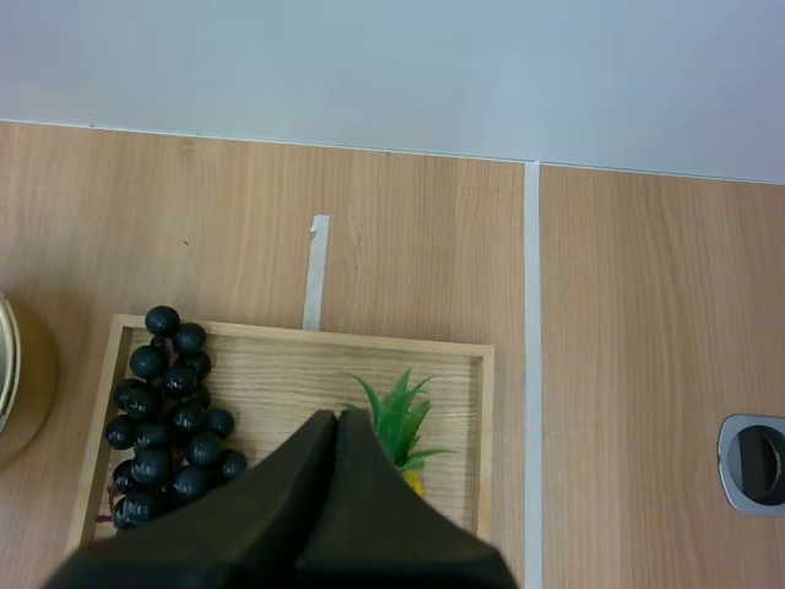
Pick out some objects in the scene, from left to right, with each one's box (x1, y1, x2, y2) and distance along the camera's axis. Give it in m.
- wooden tray: [67, 315, 494, 550], 0.331 m
- black grape bunch: [99, 306, 248, 530], 0.286 m
- pineapple with green leaves: [350, 369, 451, 497], 0.283 m

